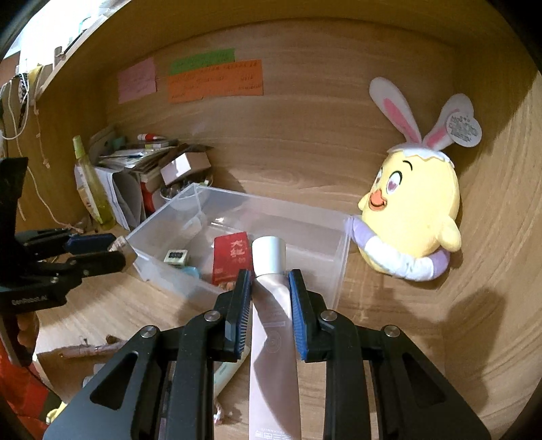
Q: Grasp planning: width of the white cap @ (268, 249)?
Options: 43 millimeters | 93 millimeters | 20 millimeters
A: 20 millimeters
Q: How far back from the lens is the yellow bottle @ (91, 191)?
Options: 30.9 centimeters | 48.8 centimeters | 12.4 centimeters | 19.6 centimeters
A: 30.9 centimeters
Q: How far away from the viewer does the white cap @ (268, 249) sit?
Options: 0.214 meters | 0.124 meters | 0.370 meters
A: 0.124 meters
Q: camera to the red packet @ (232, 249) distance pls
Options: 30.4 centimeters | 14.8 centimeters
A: 30.4 centimeters
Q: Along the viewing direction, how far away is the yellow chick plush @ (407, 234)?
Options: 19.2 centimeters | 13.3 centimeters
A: 19.2 centimeters
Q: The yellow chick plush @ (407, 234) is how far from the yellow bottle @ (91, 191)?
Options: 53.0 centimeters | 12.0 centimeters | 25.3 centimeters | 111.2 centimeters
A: 53.0 centimeters
